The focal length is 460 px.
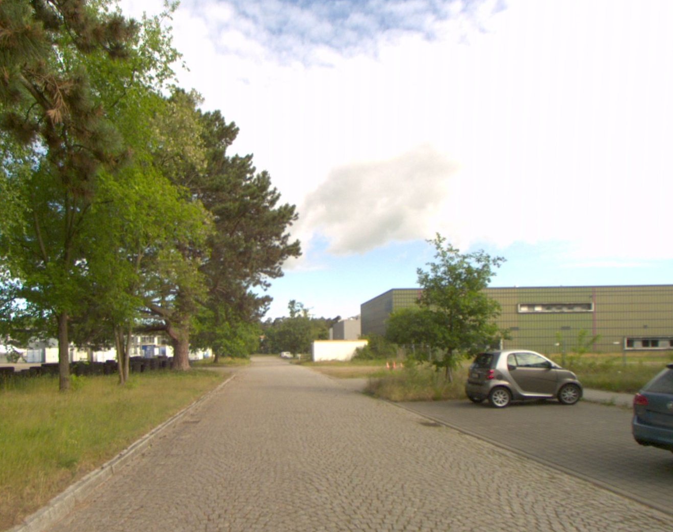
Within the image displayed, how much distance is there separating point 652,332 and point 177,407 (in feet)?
262

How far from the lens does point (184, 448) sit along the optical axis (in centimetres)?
770

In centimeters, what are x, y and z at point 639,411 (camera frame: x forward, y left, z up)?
(675, -400, -201)

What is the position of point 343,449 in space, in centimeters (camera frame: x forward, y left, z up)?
(761, -11, -310)

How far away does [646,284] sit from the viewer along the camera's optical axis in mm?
75802

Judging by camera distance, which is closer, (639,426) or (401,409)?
(639,426)

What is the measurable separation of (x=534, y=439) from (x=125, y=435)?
7727 millimetres

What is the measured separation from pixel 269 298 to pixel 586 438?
26364 mm

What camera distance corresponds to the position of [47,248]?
1400 centimetres

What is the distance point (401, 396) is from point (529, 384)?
3906mm

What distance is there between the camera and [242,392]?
1834cm

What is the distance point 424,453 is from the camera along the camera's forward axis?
7.61 m

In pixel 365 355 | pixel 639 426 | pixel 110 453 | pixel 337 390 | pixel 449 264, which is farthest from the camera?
pixel 365 355

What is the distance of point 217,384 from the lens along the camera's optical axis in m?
21.0

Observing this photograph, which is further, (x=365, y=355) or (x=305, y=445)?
(x=365, y=355)

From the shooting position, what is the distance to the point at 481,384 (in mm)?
13027

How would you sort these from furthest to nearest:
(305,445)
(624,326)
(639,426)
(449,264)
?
(624,326), (449,264), (305,445), (639,426)

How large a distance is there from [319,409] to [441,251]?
24.6 feet

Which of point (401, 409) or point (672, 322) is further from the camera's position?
point (672, 322)

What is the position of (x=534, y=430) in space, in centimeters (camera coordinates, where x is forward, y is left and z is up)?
(1010, -408, -350)

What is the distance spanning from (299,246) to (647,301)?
6511cm

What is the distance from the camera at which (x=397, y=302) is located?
6999 cm

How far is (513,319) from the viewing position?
72039 mm
